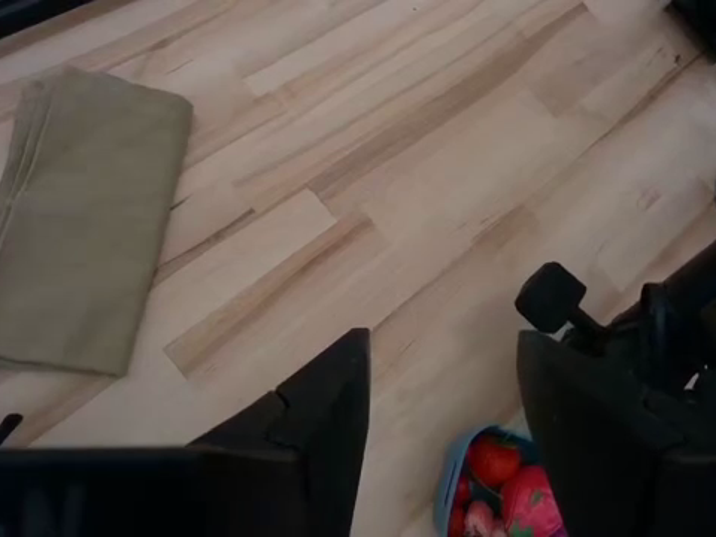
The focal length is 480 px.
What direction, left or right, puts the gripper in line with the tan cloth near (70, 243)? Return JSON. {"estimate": "left"}
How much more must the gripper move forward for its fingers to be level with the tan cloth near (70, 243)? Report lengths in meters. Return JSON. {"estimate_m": 0.253}
